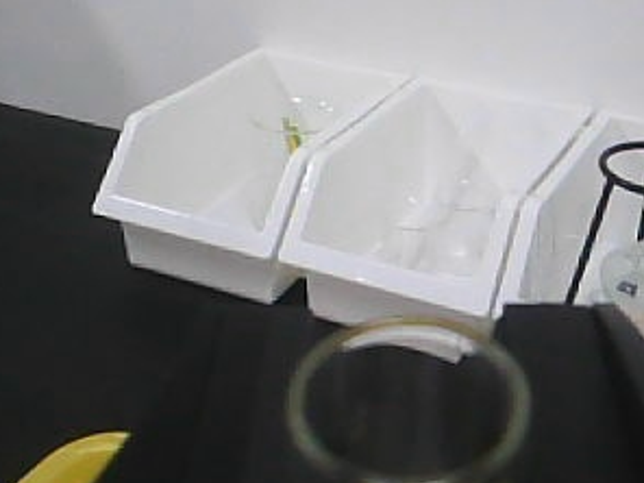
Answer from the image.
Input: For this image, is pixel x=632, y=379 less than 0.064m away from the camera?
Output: No.
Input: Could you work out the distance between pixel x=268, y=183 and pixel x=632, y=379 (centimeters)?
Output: They're about 84.5cm apart.
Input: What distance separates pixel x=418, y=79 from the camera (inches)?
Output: 35.4in or so.
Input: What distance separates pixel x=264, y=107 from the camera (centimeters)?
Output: 95.4cm, roughly.
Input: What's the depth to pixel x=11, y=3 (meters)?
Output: I'd say 1.096m.
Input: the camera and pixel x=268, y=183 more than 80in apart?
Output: No.
